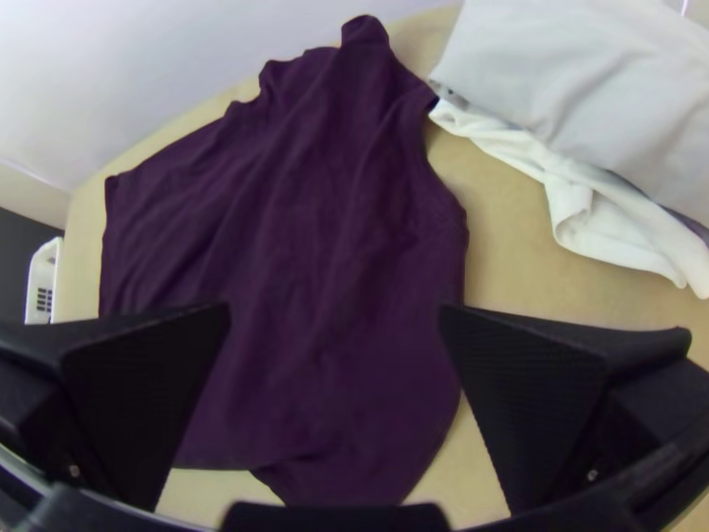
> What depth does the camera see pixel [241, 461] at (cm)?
~29.4 centimeters
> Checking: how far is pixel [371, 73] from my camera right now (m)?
~0.290 meters
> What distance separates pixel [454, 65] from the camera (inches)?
~8.5 inches
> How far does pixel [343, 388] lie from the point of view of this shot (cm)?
~27.3 centimeters
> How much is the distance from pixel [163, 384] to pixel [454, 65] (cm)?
~26.1 centimeters
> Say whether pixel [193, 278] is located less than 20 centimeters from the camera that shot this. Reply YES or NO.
NO
